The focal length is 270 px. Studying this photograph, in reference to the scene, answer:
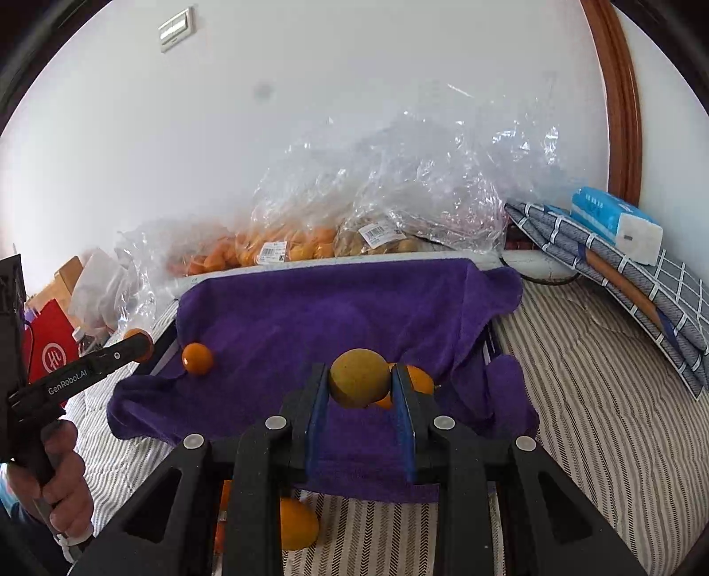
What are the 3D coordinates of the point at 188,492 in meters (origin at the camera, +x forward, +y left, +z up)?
(0.044, 0.042, -0.047)

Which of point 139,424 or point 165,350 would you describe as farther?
point 165,350

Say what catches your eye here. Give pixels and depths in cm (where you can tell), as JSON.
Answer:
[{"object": "striped quilt", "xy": [576, 421], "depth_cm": 13.5}, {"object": "red bag", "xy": [53, 346]}, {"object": "small orange fruit", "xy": [197, 358], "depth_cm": 22.2}, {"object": "yellowish round fruit", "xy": [355, 375], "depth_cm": 10.9}, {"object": "tissue pack", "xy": [616, 222]}]

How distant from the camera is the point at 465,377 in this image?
180mm

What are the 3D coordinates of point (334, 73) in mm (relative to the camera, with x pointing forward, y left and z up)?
(307, 38, 348)

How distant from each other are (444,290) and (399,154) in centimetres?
20.5

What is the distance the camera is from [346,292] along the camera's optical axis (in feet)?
0.950

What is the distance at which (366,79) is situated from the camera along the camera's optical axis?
0.312 m

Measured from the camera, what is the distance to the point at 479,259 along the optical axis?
0.263 m

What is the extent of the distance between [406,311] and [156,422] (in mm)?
242

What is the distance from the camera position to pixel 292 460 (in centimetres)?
6.5

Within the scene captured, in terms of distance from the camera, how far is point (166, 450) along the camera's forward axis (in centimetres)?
16.8

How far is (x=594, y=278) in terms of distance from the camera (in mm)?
199

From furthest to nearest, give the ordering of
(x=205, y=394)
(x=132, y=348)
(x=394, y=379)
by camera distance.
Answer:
1. (x=205, y=394)
2. (x=132, y=348)
3. (x=394, y=379)

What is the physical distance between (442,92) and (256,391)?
35.0 cm

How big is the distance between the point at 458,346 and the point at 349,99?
1.241ft

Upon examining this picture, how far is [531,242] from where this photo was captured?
11.15 inches

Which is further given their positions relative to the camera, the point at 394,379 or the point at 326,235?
the point at 326,235
